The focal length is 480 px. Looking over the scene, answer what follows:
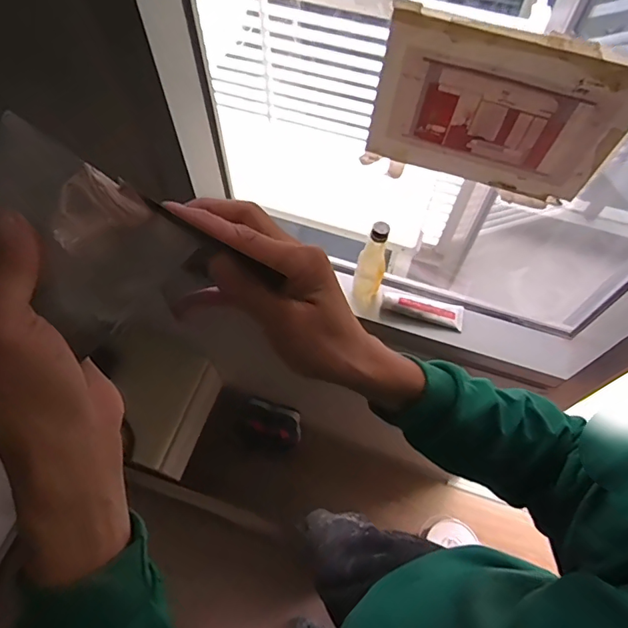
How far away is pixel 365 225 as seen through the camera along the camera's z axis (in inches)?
90.76

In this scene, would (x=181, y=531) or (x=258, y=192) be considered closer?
(x=181, y=531)

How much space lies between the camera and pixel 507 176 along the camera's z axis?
2.217 feet

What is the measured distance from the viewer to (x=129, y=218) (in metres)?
0.254

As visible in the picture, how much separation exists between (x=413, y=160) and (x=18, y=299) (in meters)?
0.594

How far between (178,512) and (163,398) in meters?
0.342

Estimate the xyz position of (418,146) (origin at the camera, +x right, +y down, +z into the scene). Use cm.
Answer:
(14.5, -23.2, 67.2)

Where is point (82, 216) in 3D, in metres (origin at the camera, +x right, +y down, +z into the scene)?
(-0.120, -0.050, 0.250)

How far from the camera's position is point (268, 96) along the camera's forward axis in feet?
6.187

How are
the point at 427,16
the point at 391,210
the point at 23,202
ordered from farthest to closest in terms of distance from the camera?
1. the point at 391,210
2. the point at 427,16
3. the point at 23,202

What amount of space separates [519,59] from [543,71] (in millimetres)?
30

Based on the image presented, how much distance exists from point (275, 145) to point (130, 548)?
2038 millimetres

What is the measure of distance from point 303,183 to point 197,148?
152.5 cm

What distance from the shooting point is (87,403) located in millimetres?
233

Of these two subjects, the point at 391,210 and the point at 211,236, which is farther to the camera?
the point at 391,210

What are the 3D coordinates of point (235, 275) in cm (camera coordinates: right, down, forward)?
(-4.5, -2.2, 27.9)

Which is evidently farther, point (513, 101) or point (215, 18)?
point (215, 18)

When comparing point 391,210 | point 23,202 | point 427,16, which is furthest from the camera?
point 391,210

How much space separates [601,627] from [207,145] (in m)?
0.770

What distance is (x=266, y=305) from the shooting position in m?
0.283

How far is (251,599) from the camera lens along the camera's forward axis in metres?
1.417

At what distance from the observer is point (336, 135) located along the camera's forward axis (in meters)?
2.030

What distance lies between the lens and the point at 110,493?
0.819ft
